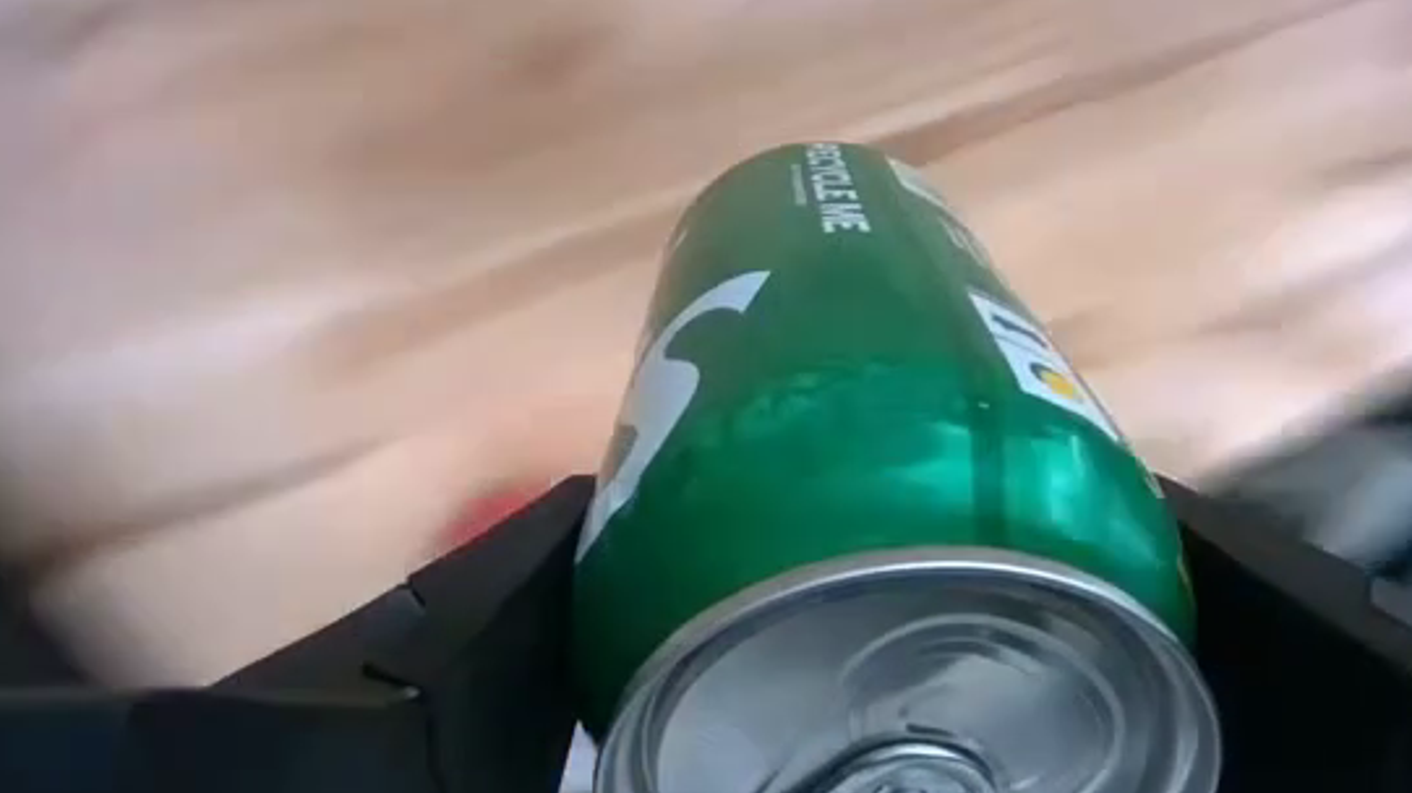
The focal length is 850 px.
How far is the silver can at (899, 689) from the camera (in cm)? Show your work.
True size ≈ 4.9 cm
Edge pixels: (627, 689), (1204, 689)
Size in pixels = 1204 - 627 = 577 px
Distance = focal length × true size / size in pixels = 850 × 4.9 / 577 = 7.2 cm
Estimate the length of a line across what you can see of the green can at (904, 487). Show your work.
True size ≈ 5.4 cm
Edge pixels: (598, 487), (1157, 487)
Size in pixels = 1157 - 598 = 559 px
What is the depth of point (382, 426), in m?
0.250
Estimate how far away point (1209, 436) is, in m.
0.438
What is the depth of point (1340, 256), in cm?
42.0
